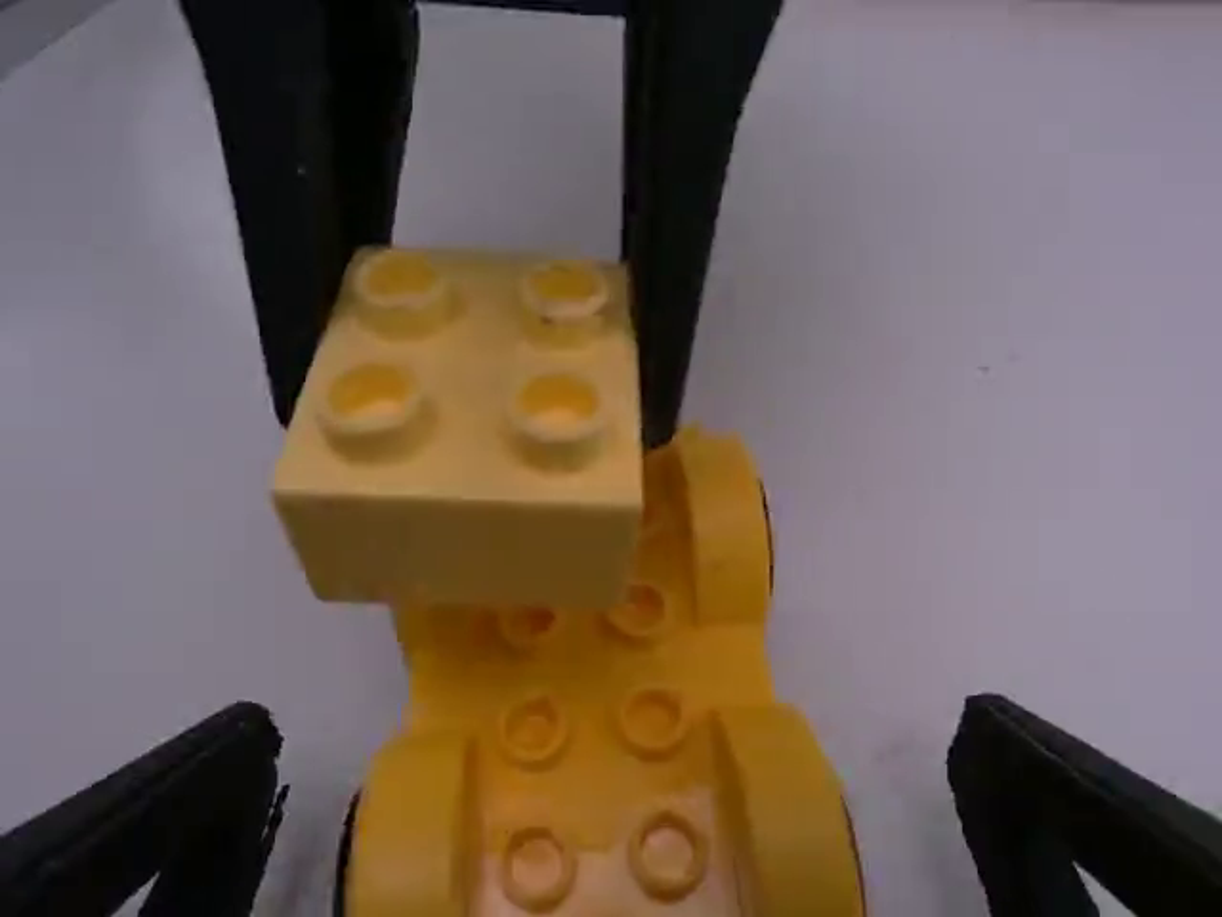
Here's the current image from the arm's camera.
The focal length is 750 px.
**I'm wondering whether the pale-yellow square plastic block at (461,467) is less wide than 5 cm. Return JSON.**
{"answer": true}

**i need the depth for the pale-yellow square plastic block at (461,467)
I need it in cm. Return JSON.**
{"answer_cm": 6.5}

